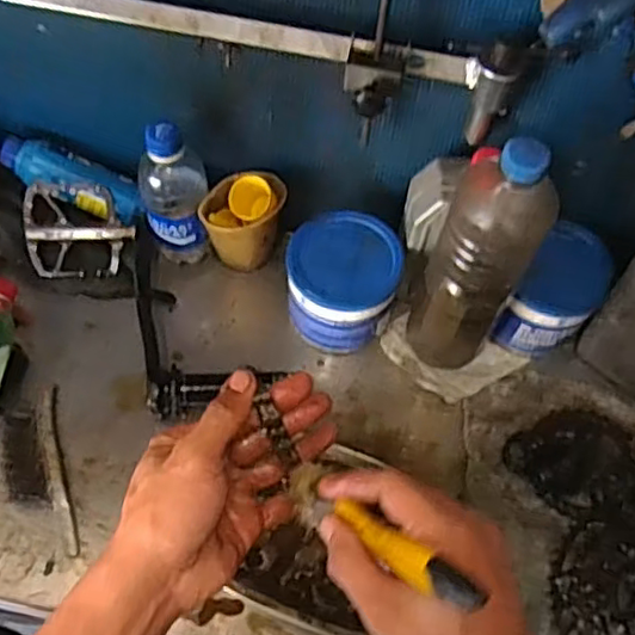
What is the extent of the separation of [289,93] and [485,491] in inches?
15.18

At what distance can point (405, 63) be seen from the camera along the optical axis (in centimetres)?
56.3

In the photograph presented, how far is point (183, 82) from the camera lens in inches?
25.77

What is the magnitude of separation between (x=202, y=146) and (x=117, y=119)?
0.350 ft

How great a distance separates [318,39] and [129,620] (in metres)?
0.424

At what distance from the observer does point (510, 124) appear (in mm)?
624

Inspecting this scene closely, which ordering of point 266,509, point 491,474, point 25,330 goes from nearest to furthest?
point 266,509 → point 491,474 → point 25,330

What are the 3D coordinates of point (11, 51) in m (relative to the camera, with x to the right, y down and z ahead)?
(-0.277, -0.239, 0.675)

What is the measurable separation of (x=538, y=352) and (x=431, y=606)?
40.8 centimetres

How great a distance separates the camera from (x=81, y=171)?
73.9cm

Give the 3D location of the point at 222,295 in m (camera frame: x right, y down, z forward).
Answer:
(-0.097, -0.022, 0.753)

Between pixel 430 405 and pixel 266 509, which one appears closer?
pixel 266 509

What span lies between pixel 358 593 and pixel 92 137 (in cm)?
54.5

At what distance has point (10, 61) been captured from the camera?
68.3 centimetres

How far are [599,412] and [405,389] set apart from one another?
18.3cm

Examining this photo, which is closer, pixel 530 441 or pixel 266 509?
pixel 266 509

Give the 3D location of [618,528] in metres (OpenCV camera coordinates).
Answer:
(0.257, 0.180, 0.624)

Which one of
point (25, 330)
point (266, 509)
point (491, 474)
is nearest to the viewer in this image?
point (266, 509)

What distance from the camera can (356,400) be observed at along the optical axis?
698mm

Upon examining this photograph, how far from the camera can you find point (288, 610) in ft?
1.883

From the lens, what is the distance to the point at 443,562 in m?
0.338

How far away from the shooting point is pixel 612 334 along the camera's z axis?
0.664 m

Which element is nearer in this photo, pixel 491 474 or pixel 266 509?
pixel 266 509
